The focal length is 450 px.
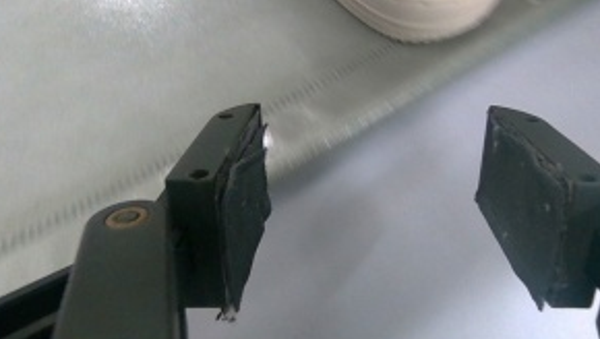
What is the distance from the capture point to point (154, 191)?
5.26 inches

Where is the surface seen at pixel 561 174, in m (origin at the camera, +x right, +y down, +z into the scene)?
(0.044, 0.001, 0.072)

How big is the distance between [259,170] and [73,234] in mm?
62

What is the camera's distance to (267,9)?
0.165m

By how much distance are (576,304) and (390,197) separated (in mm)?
65

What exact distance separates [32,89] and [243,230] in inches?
3.97

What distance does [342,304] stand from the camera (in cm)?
12.2

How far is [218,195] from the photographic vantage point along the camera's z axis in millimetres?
78

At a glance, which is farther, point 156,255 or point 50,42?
point 50,42

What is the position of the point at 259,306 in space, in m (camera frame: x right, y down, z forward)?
(-0.010, 0.036, 0.122)

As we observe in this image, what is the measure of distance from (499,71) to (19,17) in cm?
17.0

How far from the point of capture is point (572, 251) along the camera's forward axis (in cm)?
7.2

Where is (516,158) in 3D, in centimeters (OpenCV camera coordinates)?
(4.3, -0.2, 8.5)

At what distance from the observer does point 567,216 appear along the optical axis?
70mm

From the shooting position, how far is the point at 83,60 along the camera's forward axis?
6.07 inches

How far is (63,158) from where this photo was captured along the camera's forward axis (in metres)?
0.139

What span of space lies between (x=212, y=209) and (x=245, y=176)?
1.5 cm

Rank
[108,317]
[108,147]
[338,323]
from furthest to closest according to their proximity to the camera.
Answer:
1. [108,147]
2. [338,323]
3. [108,317]

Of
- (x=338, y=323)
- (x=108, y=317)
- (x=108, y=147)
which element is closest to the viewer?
(x=108, y=317)

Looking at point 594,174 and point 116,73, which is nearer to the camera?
point 594,174

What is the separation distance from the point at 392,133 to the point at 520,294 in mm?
61

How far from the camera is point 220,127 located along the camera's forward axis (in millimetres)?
96

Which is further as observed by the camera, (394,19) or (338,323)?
(394,19)
